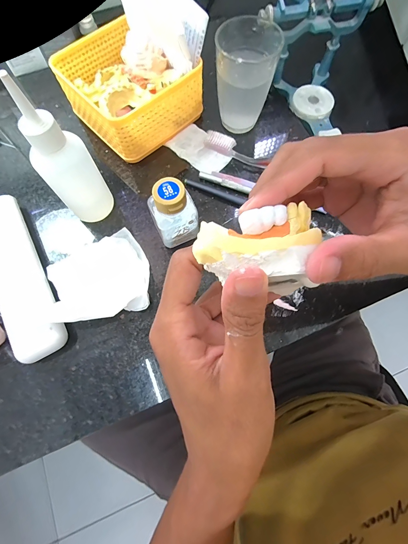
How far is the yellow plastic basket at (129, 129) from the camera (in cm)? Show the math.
Opposite edges: (96, 29), (173, 138)
Actual size ≈ 16.2 cm
Apparent size = √((173 - 96)² + (138 - 29)²) = 133 px
Focal length ≈ 260 px
Distance = focal length · actual size / apparent size = 260 · 16.2 / 133 = 31.7 cm
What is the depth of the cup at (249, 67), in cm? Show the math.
Opposite edges: (247, 15), (247, 132)
Actual size ≈ 13.7 cm
Apparent size = 132 - 15 = 117 px
Distance = focal length · actual size / apparent size = 260 · 13.7 / 117 = 30.4 cm
